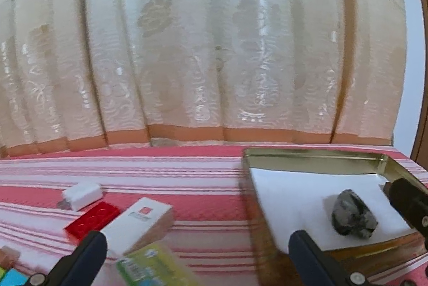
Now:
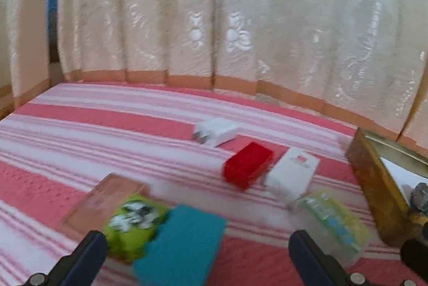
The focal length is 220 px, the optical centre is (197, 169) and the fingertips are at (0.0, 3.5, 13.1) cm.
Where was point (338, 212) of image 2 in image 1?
[160, 271]
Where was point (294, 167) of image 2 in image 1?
[131, 222]
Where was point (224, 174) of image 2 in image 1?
[69, 238]
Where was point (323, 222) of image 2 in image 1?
[134, 285]
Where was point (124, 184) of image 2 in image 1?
out of view
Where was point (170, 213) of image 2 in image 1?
[4, 277]
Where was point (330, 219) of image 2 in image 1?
[145, 280]
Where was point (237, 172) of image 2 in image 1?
[78, 235]
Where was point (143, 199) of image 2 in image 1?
out of view
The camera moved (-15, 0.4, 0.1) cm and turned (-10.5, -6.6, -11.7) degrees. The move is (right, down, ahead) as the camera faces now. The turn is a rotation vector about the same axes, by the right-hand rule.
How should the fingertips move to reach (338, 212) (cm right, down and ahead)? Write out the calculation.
Same point in image 1: (160, 271)
Lens distortion: too large to triangulate
Estimated depth ~ 16.8 cm
Right of the camera ~ 12.9 cm
Down from the camera ~ 3.9 cm
Offset = (right, down, depth) - fingertips = (12.9, 3.9, 16.8) - (0.0, 3.5, 13.1) = (12.9, 0.4, 3.7) cm
Between the fingers? no
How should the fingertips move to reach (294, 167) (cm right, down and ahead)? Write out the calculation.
Same point in image 1: (131, 222)
Lens distortion: too large to triangulate
Estimated depth ~ 21.7 cm
Right of the camera ~ 10.3 cm
Down from the camera ~ -0.2 cm
Offset = (right, down, depth) - fingertips = (10.3, -0.2, 21.7) - (0.0, 3.5, 13.1) = (10.3, -3.7, 8.6) cm
Between the fingers? no
